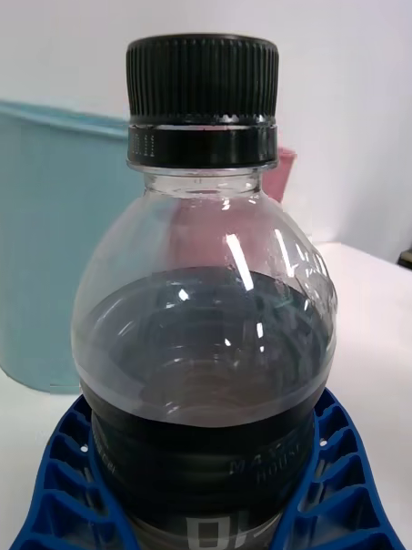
what is distance of pixel 67,188 to the camera
I need it in cm. Don't use digits.
twenty-three centimetres
what is distance of pixel 320,33 to the camera
I need it in cm. Don't use digits.
fifty-five centimetres
what is distance of pixel 369,129 to the camera
I need it in cm. Don't use digits.
eighty centimetres
what is distance of pixel 347,377 to the camera
I need it in cm. Don't use digits.
forty-two centimetres
what is distance of pixel 398,66 to the camera
I need it in cm. Don't use digits.
seventy-six centimetres
what is distance of pixel 7,166 to the camera
I need it in cm. Don't use digits.
twenty-three centimetres
How far back from the lens is pixel 88,177 in cm? Don't use digits.
twenty-three centimetres
Between pixel 67,188 and pixel 347,377, how far is it in cm? Don't use digits.
thirty-six centimetres
